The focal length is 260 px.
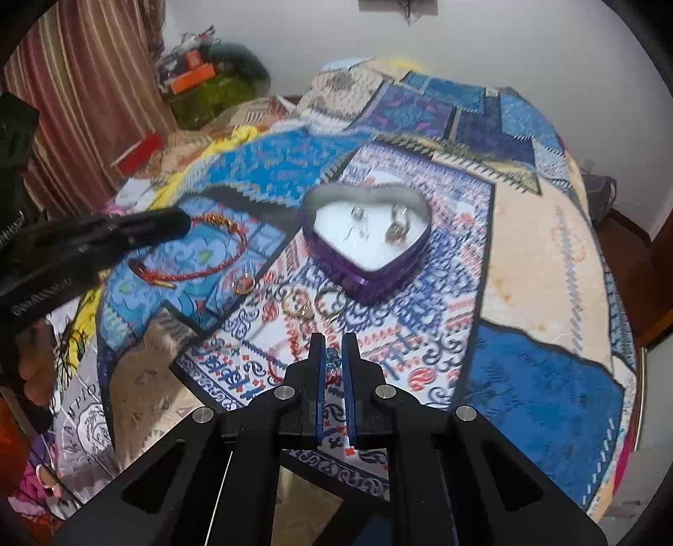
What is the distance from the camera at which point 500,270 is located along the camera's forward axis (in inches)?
7.26

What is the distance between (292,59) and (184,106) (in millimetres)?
771

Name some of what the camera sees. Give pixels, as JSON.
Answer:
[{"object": "bracelet", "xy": [210, 247]}]

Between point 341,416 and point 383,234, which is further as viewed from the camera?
point 383,234

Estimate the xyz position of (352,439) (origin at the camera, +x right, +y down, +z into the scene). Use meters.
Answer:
(0.007, 0.048, 0.066)

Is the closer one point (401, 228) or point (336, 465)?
point (336, 465)

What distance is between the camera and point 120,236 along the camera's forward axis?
0.319 feet

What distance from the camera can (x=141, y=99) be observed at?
1.11 m

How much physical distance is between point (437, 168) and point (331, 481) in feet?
1.02

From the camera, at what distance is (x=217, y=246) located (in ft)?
0.74

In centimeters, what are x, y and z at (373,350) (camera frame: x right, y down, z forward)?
(2.7, 4.4, 15.1)

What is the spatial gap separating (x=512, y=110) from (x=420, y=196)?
0.64 metres

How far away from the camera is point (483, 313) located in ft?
0.53

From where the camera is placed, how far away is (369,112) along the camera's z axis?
1.670 ft

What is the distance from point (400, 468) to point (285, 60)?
188.2 centimetres

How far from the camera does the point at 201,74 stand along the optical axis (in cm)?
104.3

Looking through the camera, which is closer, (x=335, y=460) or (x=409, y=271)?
(x=335, y=460)

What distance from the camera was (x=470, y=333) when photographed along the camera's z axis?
15.0 cm
